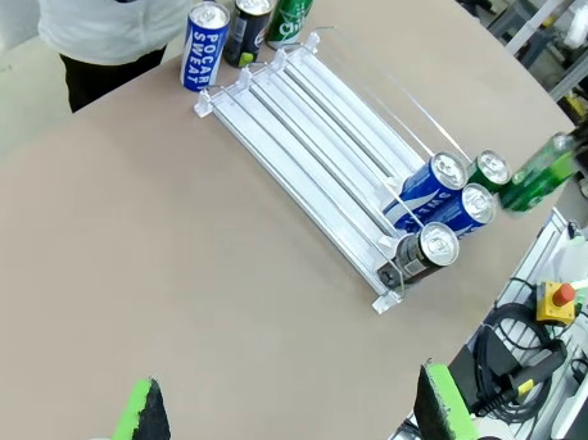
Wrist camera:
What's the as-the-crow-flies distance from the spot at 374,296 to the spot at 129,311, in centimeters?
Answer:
Just about 31.3 cm.
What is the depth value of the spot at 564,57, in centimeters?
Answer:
I'd estimate 270.1 cm.
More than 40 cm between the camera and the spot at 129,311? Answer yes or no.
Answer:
yes
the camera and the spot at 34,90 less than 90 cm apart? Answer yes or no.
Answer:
no
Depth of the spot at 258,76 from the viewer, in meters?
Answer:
About 0.681 m from the camera.
